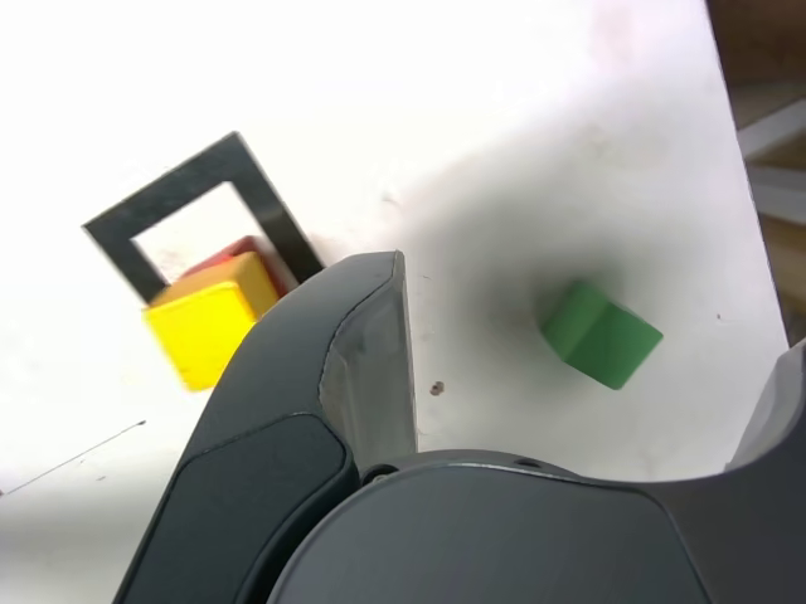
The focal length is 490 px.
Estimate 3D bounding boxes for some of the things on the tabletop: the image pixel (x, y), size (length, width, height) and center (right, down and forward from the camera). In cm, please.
1. green cube: [601, 339]; [4.2, 3.9, 4.0]; [10.7, 1.6, 27.7] cm

